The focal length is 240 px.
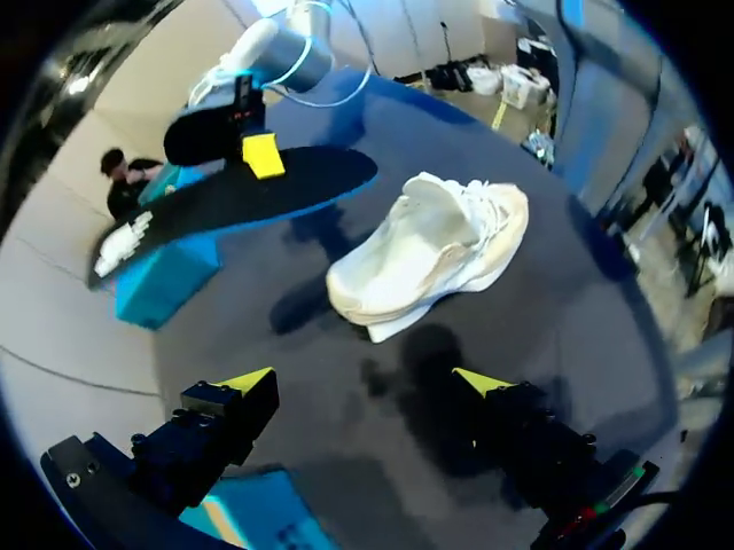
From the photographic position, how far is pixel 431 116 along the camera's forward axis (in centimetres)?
43.8

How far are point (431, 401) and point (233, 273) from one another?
0.42m

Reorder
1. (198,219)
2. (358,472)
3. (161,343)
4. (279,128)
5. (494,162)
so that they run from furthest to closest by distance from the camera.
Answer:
(279,128), (161,343), (494,162), (358,472), (198,219)

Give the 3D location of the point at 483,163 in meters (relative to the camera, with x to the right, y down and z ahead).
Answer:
(0.211, -0.209, 0.359)

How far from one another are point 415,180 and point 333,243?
219 mm

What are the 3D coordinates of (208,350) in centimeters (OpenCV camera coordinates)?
(-30.5, 13.5, 38.8)

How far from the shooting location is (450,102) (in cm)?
156.0

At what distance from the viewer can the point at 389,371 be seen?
29.2 cm

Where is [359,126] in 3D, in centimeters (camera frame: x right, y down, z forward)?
(-1.2, -36.3, 48.8)

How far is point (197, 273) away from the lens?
423 millimetres

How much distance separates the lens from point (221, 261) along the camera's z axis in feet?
1.50

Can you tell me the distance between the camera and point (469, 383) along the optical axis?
0.294 feet

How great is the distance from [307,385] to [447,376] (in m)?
0.19

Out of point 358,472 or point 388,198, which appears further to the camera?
point 388,198

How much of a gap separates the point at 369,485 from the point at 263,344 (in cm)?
26.9

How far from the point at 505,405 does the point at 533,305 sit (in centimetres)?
26.5

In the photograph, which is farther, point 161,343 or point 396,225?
point 161,343

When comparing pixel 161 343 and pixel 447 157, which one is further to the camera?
pixel 161 343

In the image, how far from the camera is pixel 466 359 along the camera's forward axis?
27.1cm

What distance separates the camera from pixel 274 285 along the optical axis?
0.39m

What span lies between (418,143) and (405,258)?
282 millimetres

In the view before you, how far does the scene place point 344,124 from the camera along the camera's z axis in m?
0.51

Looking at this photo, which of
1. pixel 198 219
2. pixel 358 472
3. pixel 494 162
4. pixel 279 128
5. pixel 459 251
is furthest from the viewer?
pixel 279 128
